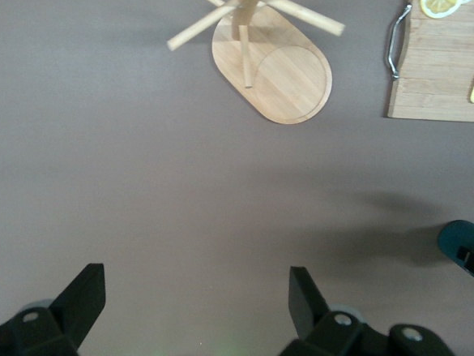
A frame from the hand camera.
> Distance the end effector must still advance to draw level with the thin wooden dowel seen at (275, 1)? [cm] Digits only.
12.0
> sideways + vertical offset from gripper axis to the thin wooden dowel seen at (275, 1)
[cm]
5.9 right / 19.2 up
